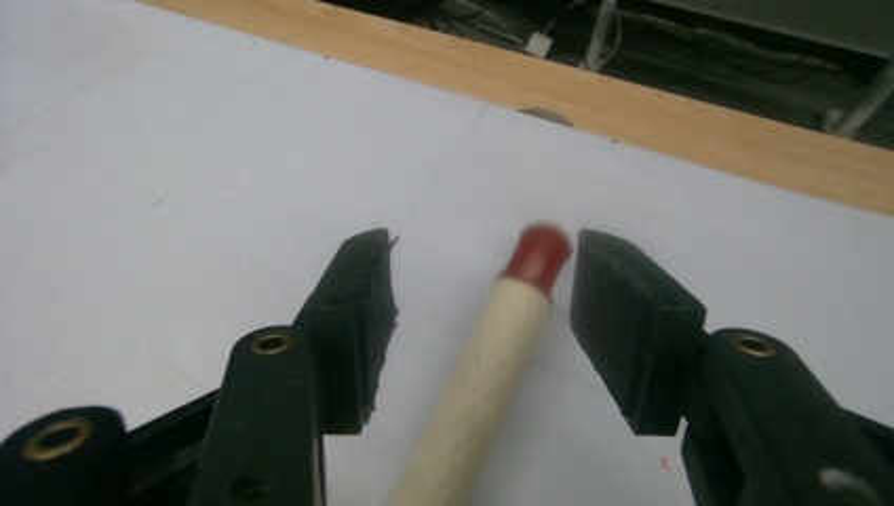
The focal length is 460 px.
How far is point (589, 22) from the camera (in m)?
1.42
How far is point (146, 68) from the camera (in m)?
0.30
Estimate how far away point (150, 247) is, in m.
0.21
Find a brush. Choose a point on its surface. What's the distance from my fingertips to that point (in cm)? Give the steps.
Where the fingertips would meet: pixel (482, 288), depth ≈ 11.2 cm
Brush: pixel (479, 370), depth ≈ 16.3 cm
Forward = object depth - fingertip depth = 16.3 - 11.2 = 5.1 cm
Right of the fingertips ≈ 0.3 cm
Down from the fingertips ≈ 3.3 cm
Distance = √(forward² + right² + down²) = √(5.1² + 0.3² + 3.3²) = 6.1 cm
